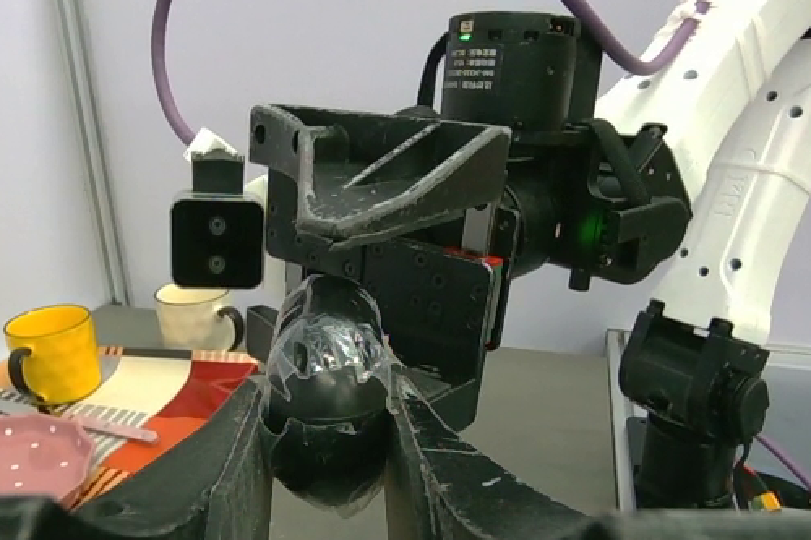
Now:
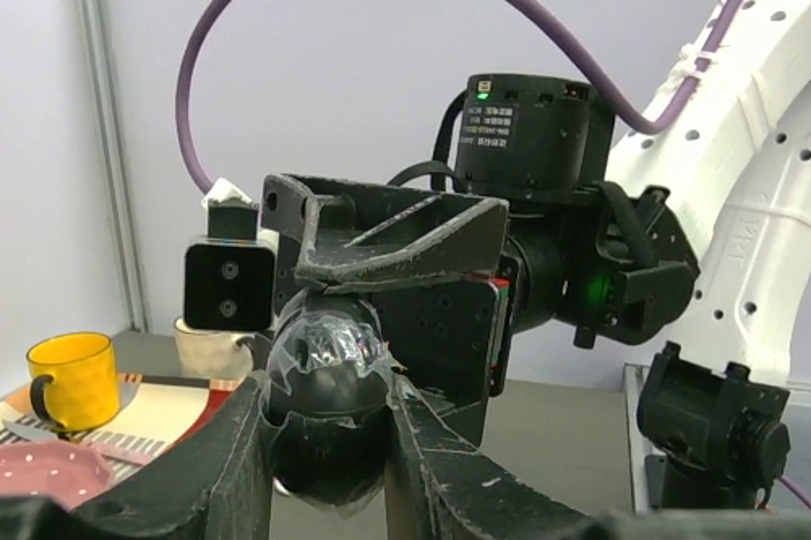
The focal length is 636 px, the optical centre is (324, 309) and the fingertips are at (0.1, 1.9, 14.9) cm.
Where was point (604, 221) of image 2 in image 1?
[594, 160]
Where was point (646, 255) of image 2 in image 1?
[639, 193]
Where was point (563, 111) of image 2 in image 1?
[549, 47]
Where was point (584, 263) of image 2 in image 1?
[576, 205]
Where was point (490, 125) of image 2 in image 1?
[475, 67]
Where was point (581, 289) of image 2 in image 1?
[574, 231]
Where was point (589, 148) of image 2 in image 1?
[577, 86]
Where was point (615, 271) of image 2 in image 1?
[608, 211]
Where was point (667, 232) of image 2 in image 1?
[663, 169]
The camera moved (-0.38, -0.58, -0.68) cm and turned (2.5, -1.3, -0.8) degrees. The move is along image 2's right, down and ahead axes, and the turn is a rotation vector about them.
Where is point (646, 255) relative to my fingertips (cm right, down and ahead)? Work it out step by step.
Match in image 1: (639, 193)
Lens distortion: too large to triangulate
Depth ≈ 29.4 cm
Right of the camera = (x − centre x) × depth ÷ focal length = (646 − 324) × 29.4 ÷ 636 = 14.9 cm
Down from the camera = (y − centre y) × depth ÷ focal length = (255 − 309) × 29.4 ÷ 636 = -2.5 cm
Offset = (right, down, depth) − fingertips = (14.9, -2.5, 29.4) − (0.1, 1.9, 14.9) = (14.8, -4.4, 14.5) cm
Between the fingers? no
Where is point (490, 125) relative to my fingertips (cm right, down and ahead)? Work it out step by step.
Match in image 1: (475, 67)
Lens distortion: too large to triangulate
Depth ≈ 27.0 cm
Right of the camera = (x − centre x) × depth ÷ focal length = (490 − 324) × 27.0 ÷ 636 = 7.0 cm
Down from the camera = (y − centre y) × depth ÷ focal length = (125 − 309) × 27.0 ÷ 636 = -7.8 cm
Offset = (right, down, depth) − fingertips = (7.0, -7.8, 27.0) − (0.1, 1.9, 14.9) = (6.9, -9.7, 12.1) cm
Between the fingers? no
